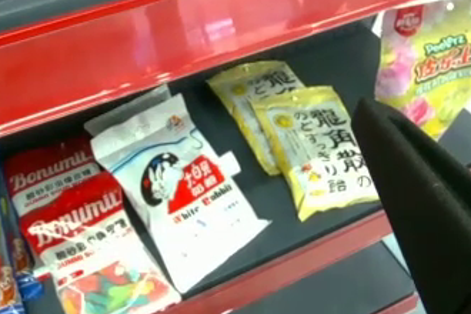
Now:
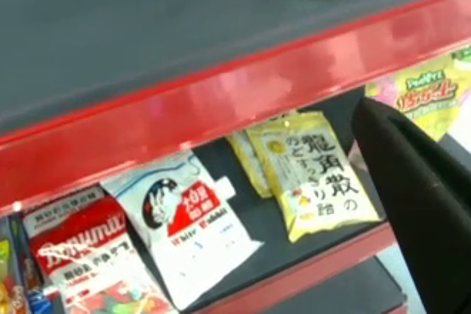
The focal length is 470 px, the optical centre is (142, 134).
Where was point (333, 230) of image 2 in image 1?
[345, 208]
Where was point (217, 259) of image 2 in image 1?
[221, 238]
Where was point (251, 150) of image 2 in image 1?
[257, 125]
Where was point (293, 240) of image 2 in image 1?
[302, 218]
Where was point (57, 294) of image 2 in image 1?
[49, 276]
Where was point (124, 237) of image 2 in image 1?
[121, 214]
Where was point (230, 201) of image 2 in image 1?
[235, 178]
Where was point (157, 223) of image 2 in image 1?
[157, 199]
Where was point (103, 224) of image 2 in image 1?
[98, 201]
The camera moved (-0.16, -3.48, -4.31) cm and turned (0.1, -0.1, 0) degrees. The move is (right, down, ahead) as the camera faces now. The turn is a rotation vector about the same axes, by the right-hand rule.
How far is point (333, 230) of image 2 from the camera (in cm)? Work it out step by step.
Match in image 1: (345, 208)
Lens distortion: small
Corrected for the turn = (345, 208) rotated by (-0.1, 0.1, 0) degrees = (346, 209)
Disparity in y = 209 - 230 = -21 px
Pixels from centre = 209 - 134 = 75 px
Depth = (focal length * move down - pixels from centre * move ahead) / disparity = (470 * (-3.48) - 75 * (-4.31)) / (-21) = (-1635.6 - (-323.25)) / (-21) = -1312.35 / (-21) = 62.5 cm
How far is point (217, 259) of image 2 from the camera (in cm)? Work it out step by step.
Match in image 1: (221, 238)
Lens distortion: small
Corrected for the turn = (221, 238) rotated by (-0.1, 0.1, 0) degrees = (222, 239)
Disparity in y = 239 - 259 = -20 px
Pixels from centre = 239 - 134 = 105 px
Depth = (focal length * move down - pixels from centre * move ahead) / disparity = (470 * (-3.48) - 105 * (-4.31)) / (-20) = (-1635.6 - (-452.55)) / (-20) = -1183.05 / (-20) = 59.2 cm
